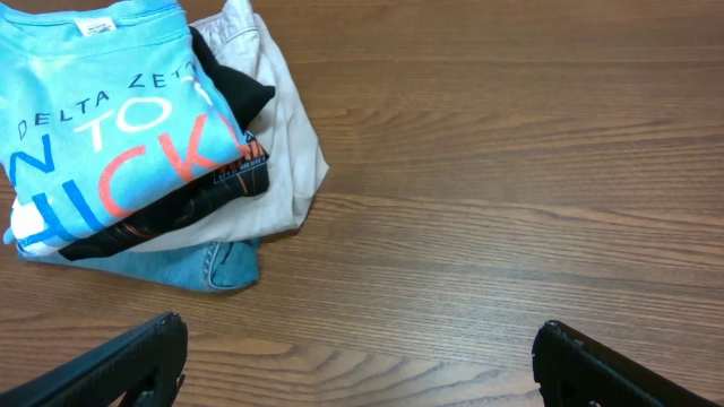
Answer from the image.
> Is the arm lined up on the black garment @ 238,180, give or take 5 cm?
No.
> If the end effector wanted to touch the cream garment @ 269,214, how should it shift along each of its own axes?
9.1 cm to the left, then 9.3 cm down, then 24.5 cm forward.
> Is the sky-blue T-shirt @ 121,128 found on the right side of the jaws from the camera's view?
No.
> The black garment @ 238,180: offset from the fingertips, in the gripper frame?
11.2 cm to the left, then 5.3 cm down, then 23.4 cm forward.
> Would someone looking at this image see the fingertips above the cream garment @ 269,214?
No.
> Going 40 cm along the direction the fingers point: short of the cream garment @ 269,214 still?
No.
